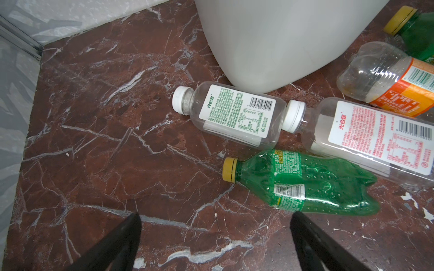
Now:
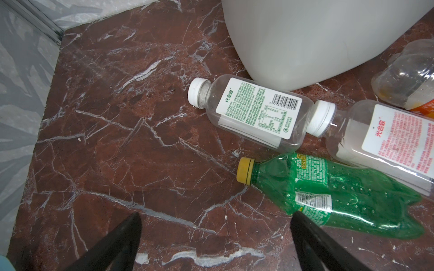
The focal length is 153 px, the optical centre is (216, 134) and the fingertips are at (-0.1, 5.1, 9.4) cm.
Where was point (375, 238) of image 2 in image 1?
[346, 218]
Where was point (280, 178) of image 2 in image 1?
[261, 173]
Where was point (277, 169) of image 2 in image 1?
[258, 166]
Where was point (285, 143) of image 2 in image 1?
[263, 141]
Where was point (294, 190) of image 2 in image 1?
[273, 183]
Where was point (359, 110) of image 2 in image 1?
[325, 107]
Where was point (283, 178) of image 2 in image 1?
[264, 174]
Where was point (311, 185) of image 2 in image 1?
[288, 177]
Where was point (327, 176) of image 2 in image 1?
[301, 168]
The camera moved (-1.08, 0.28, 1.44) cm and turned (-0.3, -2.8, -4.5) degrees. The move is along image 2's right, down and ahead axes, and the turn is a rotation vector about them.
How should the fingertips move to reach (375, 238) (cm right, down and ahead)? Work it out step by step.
Match in image 1: (346, 218)
Lens distortion: small
Without the rotation = (346, 218) rotated by (0.3, 2.8, 4.5) degrees = (352, 231)
Parallax in x = 352 − 375 = -23 px
Pixels from centre = 352 − 216 = 136 px
Depth = (focal length × move right − pixels from centre × move ahead) / parallax = (153 × (-1.08) − 136 × 1.44) / (-23) = (-165.24 − 195.84) / (-23) = -361.08 / (-23) = 15.7 cm
Right of the camera ≈ 16.4 cm
Down from the camera ≈ 10.0 cm
Offset = (right, down, depth) − fingertips = (16.4, 10.0, 15.7) − (-0.1, 5.1, 9.4) = (16.5, 4.9, 6.3) cm
Would the fingertips close on that exact spot? no
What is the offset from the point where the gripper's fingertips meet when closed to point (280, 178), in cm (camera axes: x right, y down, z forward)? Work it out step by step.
Match in image 1: (261, 173)
Lens distortion: small
Without the rotation = (261, 173) rotated by (0.3, 2.8, 4.5) degrees = (266, 176)
Parallax in x = 266 − 280 = -14 px
Pixels from centre = 266 − 216 = 50 px
Depth = (focal length × move right − pixels from centre × move ahead) / parallax = (153 × (-1.08) − 50 × 1.44) / (-14) = (-165.24 − 72) / (-14) = -237.24 / (-14) = 16.9 cm
Right of the camera ≈ 7.2 cm
Down from the camera ≈ 4.5 cm
Offset = (right, down, depth) − fingertips = (7.2, 4.5, 16.9) − (-0.1, 5.1, 9.4) = (7.3, -0.6, 7.5) cm
Would the fingertips close on that exact spot? no
